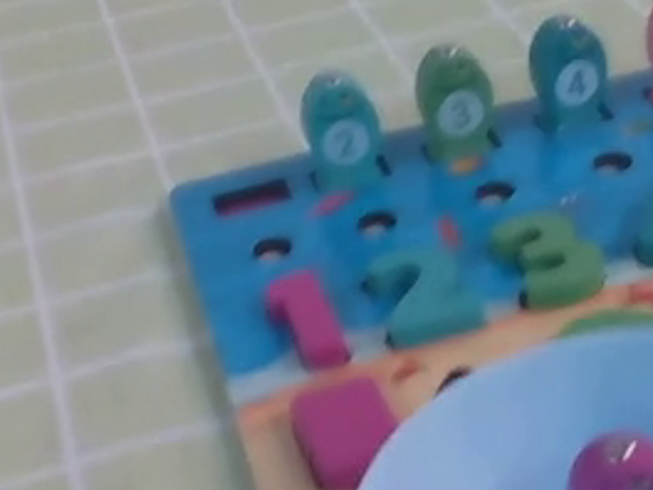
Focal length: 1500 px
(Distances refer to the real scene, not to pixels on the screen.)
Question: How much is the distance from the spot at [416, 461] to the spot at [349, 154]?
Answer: approximately 0.177 metres

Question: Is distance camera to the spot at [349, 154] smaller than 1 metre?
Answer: yes

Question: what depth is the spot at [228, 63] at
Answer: approximately 0.570 metres

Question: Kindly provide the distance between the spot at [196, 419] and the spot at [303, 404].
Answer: approximately 0.036 metres

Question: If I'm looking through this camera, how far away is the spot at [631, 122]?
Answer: approximately 0.481 metres

